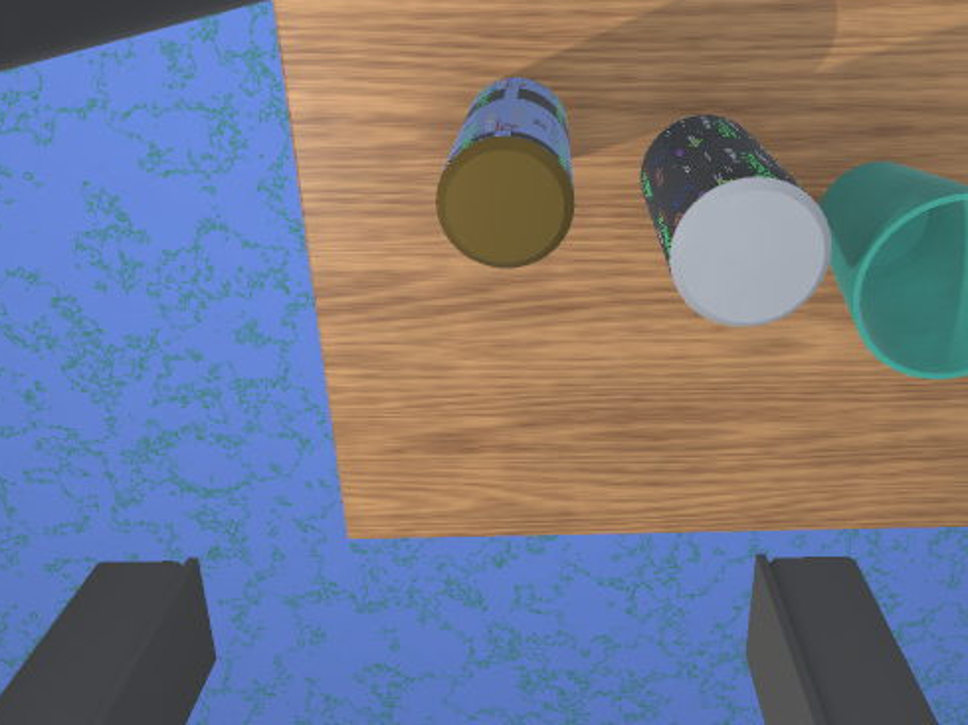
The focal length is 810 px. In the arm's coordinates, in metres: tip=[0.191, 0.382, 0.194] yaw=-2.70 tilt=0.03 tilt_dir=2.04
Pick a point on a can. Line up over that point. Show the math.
Can: pixel (509, 177)
Spot straight below the gripper: (521, 188)
Gap right in the image ≈ -0.005 m
Gap up in the image ≈ 0.004 m
Image right, in the arm's axes = (cos(yaw), sin(yaw)) = (cos(-2.70), sin(-2.70)) = (-0.904, -0.427)
Image up, in the arm's axes = (-sin(yaw), cos(yaw)) = (0.427, -0.904)
Move = gap right × image right + gap up × image up = -0.005 × (-0.904, -0.427) + 0.004 × (0.427, -0.904) = (0.006, -0.001) m
Target = tip + move = (0.191, 0.382) + (0.006, -0.001) = (0.197, 0.381) m
Length of the move = √(0.006² + (-0.001)²) = 0.006 m
Lined up already (within 0.02 m)? 0.006 < 0.02, so yes
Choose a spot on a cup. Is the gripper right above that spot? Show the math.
Cup: pixel (937, 268)
Spot straight below the gripper: (521, 188)
Gap right in the image ≈ 0.218 m
Gap up in the image ≈ -0.077 m
Image right, in the arm's axes = (cos(yaw), sin(yaw)) = (cos(-2.70), sin(-2.70)) = (-0.904, -0.427)
Image up, in the arm's axes = (-sin(yaw), cos(yaw)) = (0.427, -0.904)
Move = gap right × image right + gap up × image up = 0.218 × (-0.904, -0.427) + (-0.077) × (0.427, -0.904) = (-0.230, -0.023) m
Target = tip + move = (0.191, 0.382) + (-0.230, -0.023) = (-0.039, 0.359) m
Length of the move = √((-0.230)² + (-0.023)²) = 0.231 m
Lined up (within 0.02 m)? 0.231 ≥ 0.02, so no
